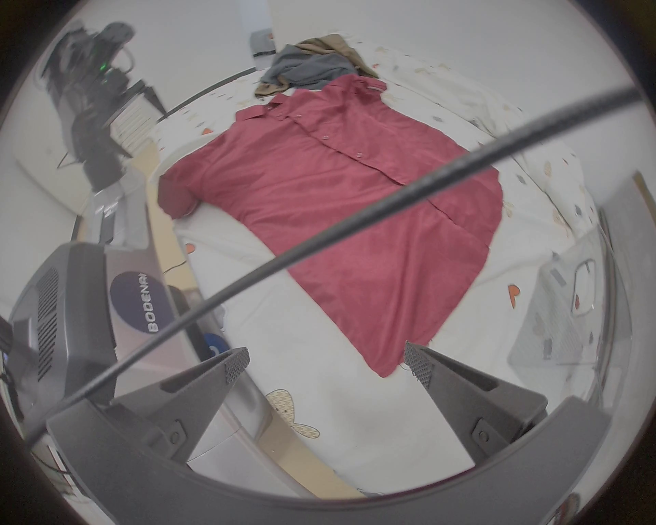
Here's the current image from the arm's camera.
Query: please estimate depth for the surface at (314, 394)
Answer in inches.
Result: 6.9
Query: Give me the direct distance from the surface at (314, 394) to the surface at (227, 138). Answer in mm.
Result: 498
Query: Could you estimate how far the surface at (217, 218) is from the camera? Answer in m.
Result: 0.266
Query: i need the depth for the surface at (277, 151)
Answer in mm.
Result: 313
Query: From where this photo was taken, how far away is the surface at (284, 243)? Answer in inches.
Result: 9.1
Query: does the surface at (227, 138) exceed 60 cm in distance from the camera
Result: no
